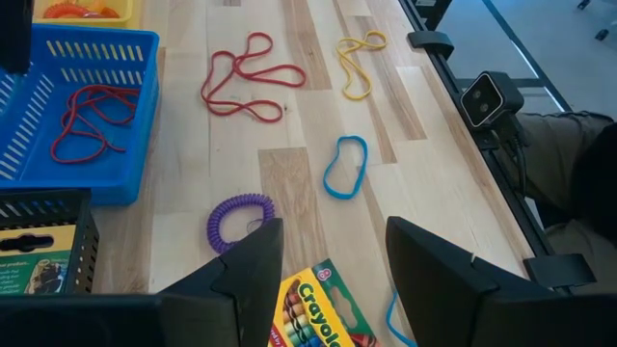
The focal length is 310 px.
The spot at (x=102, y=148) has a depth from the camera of 0.263 meters.
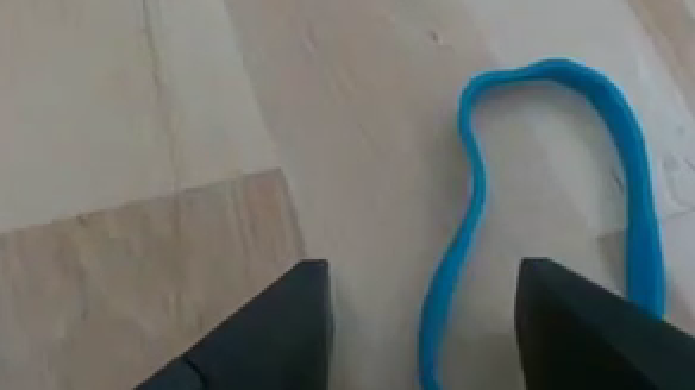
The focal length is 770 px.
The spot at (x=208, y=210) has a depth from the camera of 0.119 meters.
